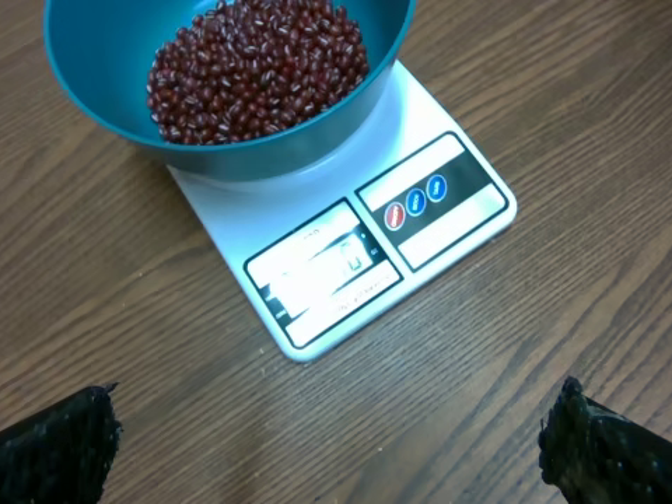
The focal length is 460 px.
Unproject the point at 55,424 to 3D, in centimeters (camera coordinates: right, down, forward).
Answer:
(-4.8, 2.9, 7.7)

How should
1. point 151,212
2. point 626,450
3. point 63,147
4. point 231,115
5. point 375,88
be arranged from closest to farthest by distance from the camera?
point 626,450
point 375,88
point 231,115
point 151,212
point 63,147

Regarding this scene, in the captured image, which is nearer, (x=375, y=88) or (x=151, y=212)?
(x=375, y=88)

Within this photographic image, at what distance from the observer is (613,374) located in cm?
23.2

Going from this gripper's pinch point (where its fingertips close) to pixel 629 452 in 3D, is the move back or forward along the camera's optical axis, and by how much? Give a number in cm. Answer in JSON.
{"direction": "back", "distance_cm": 2.3}

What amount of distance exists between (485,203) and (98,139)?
9.92 inches

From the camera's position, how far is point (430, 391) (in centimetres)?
23.6

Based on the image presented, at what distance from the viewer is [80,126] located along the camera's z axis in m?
0.309

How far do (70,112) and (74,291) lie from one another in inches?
5.15

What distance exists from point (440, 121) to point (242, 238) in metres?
0.132

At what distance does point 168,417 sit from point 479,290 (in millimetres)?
182

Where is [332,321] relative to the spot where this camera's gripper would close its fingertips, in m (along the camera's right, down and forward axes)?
(-0.002, 0.002, 0.142)

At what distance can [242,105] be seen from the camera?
0.757ft

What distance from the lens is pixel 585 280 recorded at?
24.9 cm

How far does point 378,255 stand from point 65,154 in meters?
0.222

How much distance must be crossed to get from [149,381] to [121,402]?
1.8 centimetres

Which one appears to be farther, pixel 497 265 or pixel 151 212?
pixel 151 212

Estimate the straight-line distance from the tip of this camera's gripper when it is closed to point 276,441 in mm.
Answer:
155

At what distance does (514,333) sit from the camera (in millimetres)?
242

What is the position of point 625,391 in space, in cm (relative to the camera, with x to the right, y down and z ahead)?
(14.8, 7.1, 22.9)

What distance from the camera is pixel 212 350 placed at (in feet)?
0.825

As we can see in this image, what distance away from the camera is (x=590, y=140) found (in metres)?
0.276

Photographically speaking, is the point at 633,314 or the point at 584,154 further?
the point at 584,154

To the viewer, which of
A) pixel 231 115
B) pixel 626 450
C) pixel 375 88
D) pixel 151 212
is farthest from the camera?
pixel 151 212

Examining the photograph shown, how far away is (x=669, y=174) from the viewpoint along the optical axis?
265 millimetres

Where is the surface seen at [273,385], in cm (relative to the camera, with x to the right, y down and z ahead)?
(-3.3, 7.1, 24.3)

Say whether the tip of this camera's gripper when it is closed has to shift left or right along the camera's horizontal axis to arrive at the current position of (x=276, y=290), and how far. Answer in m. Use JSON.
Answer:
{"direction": "left", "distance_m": 0.031}
